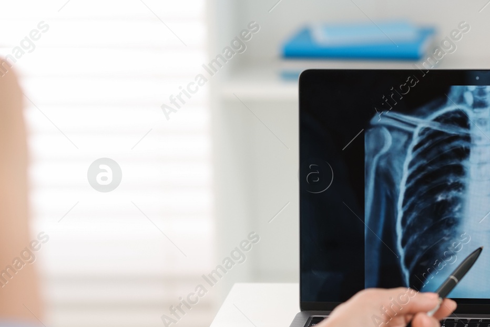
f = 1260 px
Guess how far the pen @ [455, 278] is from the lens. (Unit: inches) 40.8 in
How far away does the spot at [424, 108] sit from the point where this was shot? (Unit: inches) 45.0 in
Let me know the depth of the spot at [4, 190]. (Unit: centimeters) 80.1 cm
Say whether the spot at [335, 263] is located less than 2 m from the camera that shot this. yes
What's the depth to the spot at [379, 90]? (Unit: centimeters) 114.3 cm
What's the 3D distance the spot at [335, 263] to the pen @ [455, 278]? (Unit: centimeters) 16.0 cm
